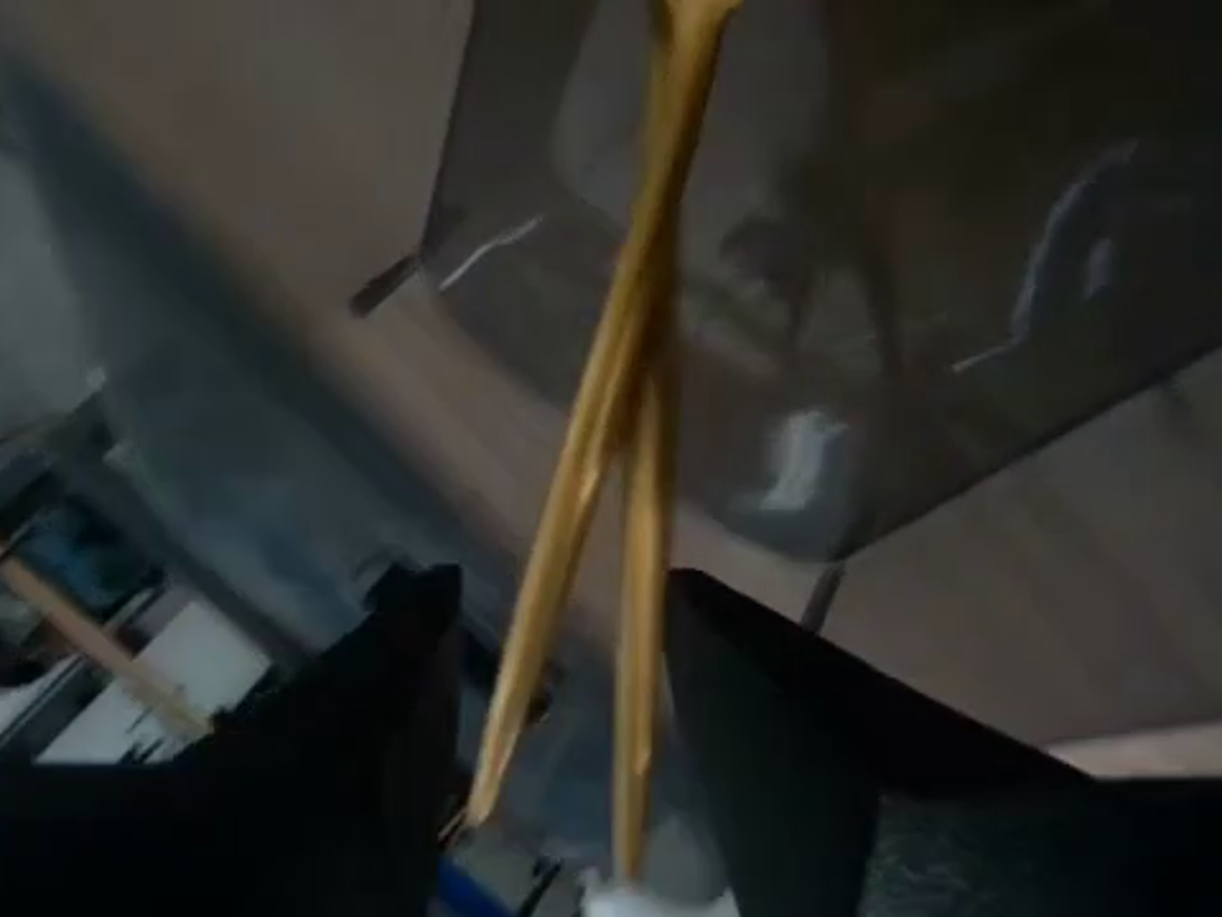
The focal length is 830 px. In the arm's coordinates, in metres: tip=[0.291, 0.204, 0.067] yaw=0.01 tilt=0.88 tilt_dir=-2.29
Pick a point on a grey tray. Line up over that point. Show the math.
Grey tray: at (910, 304)
Spot straight below the gripper: (656, 518)
Gap right in the picture ≈ 0.011 m
Gap up in the picture ≈ 0.007 m
Picture right, in the arm's axes = (cos(yaw), sin(yaw)) = (cos(0.01), sin(0.01)) = (1.000, 0.010)
Picture up, in the arm's axes = (-sin(yaw), cos(yaw)) = (-0.010, 1.000)
Move = gap right × picture right + gap up × picture up = 0.011 × (1.000, 0.010) + 0.007 × (-0.010, 1.000) = (0.011, 0.007) m
New position = tip + move = (0.291, 0.204) + (0.011, 0.007) = (0.302, 0.211) m
Length of the move = √(0.011² + 0.007²) = 0.013 m
Lined up already (within 0.02 m)? 0.013 < 0.02, so yes
